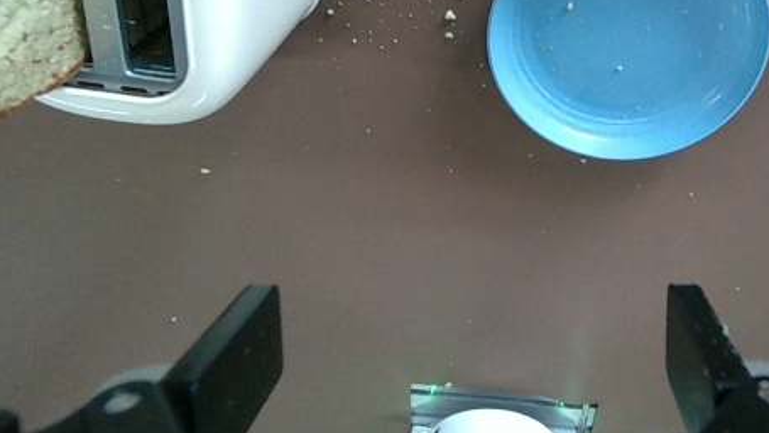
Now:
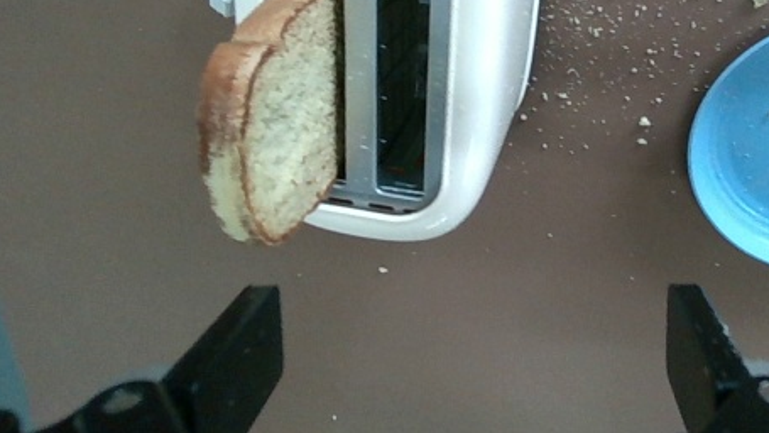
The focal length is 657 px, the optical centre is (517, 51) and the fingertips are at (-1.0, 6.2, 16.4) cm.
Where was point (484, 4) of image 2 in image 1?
out of view
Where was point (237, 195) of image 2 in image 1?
out of view
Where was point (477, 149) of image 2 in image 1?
[225, 27]
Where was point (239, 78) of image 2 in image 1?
out of view
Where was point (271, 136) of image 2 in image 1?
out of view
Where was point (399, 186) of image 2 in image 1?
[154, 69]
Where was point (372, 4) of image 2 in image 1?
out of view
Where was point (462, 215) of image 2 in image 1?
[219, 96]
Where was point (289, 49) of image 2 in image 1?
out of view
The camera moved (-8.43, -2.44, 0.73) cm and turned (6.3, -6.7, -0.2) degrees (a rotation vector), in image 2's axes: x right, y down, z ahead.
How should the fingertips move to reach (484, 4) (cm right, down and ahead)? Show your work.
In image 1: out of view, so can't triangulate
Depth by eye ~ 29.3 cm
Right of the camera = (x - centre x) * depth / focal length = (484 - 517) * 29.3 / 657 = -1.5 cm
Down from the camera = (y - centre y) * depth / focal length = (4 - 51) * 29.3 / 657 = -2.1 cm
From the fingertips = (right, down, depth) - fingertips = (-1.5, -2.1, 29.3) - (-1.0, 6.2, 16.4) = (-0.5, -8.3, 12.9) cm
Would closing now pinch that exact spot? no
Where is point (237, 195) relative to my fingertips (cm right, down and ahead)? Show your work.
In image 1: out of view, so can't triangulate
Depth by eye ~ 25.2 cm
Right of the camera = (x - centre x) * depth / focal length = (237 - 517) * 25.2 / 657 = -10.7 cm
Down from the camera = (y - centre y) * depth / focal length = (195 - 51) * 25.2 / 657 = 5.5 cm
From the fingertips = (right, down, depth) - fingertips = (-10.7, 5.5, 25.2) - (-1.0, 6.2, 16.4) = (-9.7, -0.7, 8.8) cm
Would closing now pinch that exact spot? no
